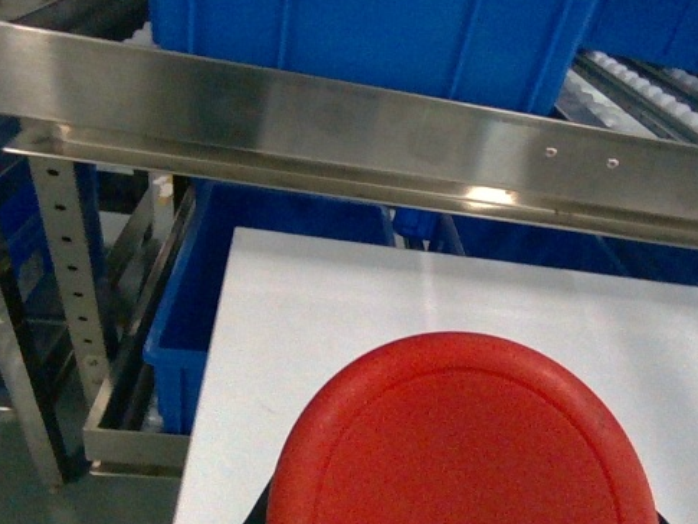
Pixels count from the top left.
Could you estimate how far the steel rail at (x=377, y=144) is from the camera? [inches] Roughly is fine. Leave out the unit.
18
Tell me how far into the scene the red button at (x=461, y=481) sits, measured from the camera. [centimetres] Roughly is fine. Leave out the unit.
7
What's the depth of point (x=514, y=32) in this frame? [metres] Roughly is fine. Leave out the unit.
0.43
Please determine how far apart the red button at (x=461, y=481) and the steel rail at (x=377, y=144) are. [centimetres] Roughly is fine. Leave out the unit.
42
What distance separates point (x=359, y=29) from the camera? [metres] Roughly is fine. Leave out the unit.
0.43
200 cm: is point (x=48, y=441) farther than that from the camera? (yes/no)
No.
